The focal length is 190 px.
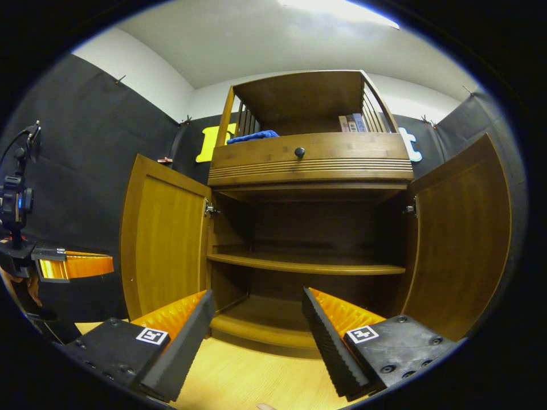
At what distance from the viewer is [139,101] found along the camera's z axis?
0.814 m

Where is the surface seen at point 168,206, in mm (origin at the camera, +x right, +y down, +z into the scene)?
(-237, 3, 368)

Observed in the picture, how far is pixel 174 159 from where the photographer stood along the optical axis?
112.5 cm

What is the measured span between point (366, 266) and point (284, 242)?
432mm

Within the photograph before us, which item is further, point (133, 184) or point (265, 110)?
point (265, 110)

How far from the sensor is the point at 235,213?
2.189ft

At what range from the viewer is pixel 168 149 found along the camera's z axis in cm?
113.4

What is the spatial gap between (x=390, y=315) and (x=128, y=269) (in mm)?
610

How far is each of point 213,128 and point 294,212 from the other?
2.958ft

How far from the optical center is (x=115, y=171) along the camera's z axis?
71.1cm

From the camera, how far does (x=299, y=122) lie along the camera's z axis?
920mm

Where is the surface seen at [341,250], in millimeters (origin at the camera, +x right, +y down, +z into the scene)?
(289, 212, 709)

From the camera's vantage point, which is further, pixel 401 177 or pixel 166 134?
pixel 166 134

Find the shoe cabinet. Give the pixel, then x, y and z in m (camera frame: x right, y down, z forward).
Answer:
(309,228), at (0.157, 0.112, 0.774)

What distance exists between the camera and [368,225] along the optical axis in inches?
27.46

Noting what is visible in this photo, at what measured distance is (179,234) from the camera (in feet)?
1.302

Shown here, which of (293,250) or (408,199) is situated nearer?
(408,199)

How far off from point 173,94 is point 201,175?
181.1 centimetres
